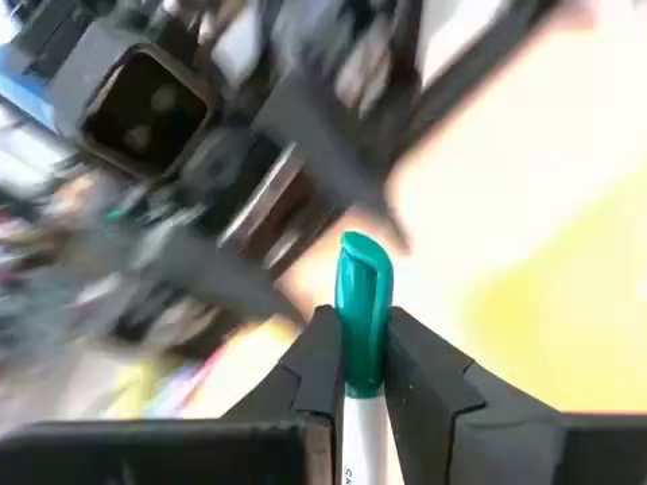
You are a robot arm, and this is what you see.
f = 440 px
Q: Which of pixel [622, 270] and pixel [568, 72] is at the greater distance from the camera?
A: pixel [568, 72]
Q: I'm checking: the teal green cap further than 0.2 m from the camera? Reply YES or NO. Don't guess: give "none" if it isn't shown.
A: NO
Q: What distance separates pixel [363, 388] from the camera? Round it.
A: roughly 0.10 m
